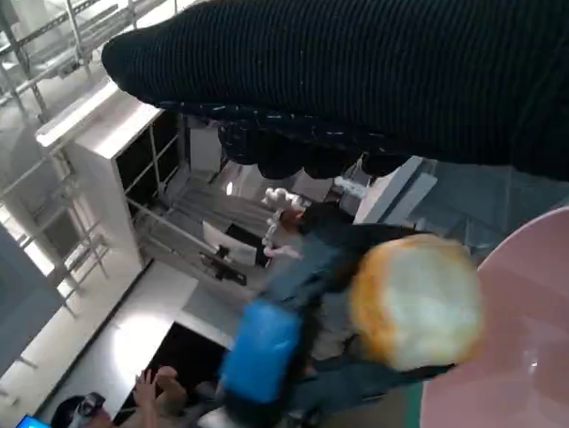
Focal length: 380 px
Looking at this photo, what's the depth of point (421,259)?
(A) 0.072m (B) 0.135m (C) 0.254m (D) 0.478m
B

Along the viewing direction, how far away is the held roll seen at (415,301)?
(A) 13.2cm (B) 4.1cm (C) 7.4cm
A

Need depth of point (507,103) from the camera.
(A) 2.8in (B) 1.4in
A

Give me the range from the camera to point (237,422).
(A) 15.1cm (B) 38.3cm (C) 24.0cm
A

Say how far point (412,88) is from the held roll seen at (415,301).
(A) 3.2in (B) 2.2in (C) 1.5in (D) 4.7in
A

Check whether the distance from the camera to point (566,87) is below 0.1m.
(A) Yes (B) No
A

